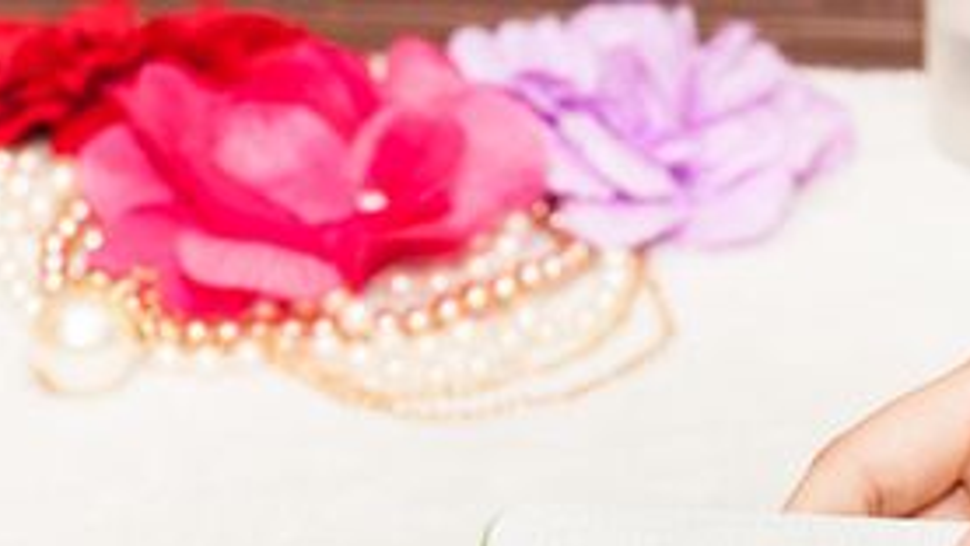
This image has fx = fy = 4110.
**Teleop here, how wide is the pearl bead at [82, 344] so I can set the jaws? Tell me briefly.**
About 2.6 cm, judging by the image.

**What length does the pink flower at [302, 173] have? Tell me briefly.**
11.7 cm, roughly.

